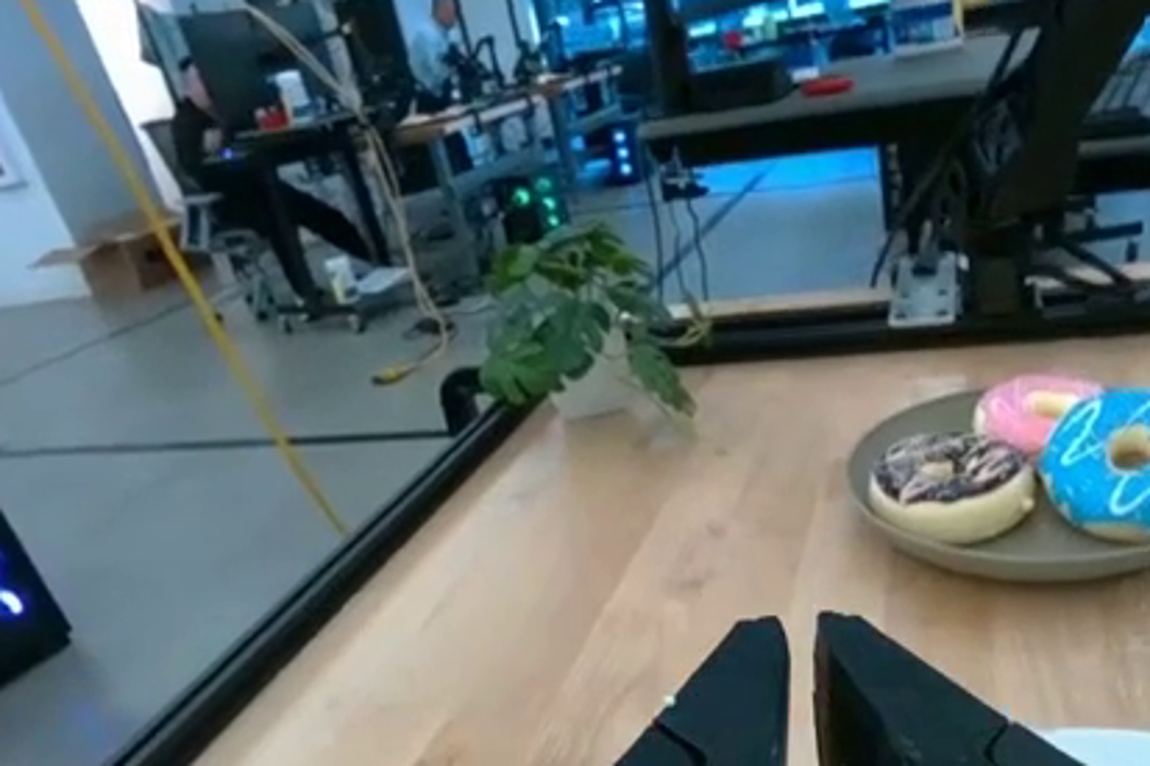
To line the blue-iced donut @ <1134, 460> up horizontally with the white donut @ <950, 488> in the image, which way should it slide, left or right?
A: right B: left

B: left

Consider two statements: the white donut @ <950, 488> is to the right of the blue-iced donut @ <1134, 460>, and the white donut @ <950, 488> is to the left of the blue-iced donut @ <1134, 460>. Which statement fails, the second claim or the first claim?
A: the first claim B: the second claim

A: the first claim

